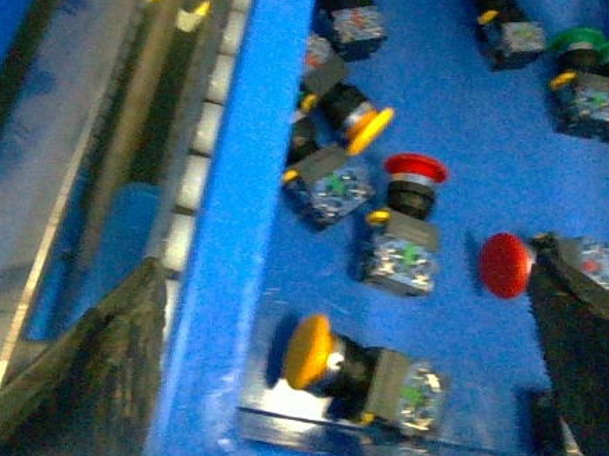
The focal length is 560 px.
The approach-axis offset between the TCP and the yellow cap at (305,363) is 0.10 m.
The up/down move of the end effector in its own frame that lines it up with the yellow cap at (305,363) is 0.15 m down.
